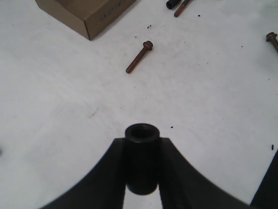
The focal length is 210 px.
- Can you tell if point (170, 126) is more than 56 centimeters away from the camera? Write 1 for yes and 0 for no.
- 0
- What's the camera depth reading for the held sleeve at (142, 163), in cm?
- That's 10.5 centimeters.
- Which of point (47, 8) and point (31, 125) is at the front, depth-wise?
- Should be point (31, 125).
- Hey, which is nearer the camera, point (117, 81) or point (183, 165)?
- Point (183, 165), I think.
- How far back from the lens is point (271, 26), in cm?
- I'd say 44.3 centimeters.
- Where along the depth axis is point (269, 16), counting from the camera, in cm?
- Point (269, 16) sits about 45.7 centimeters away.
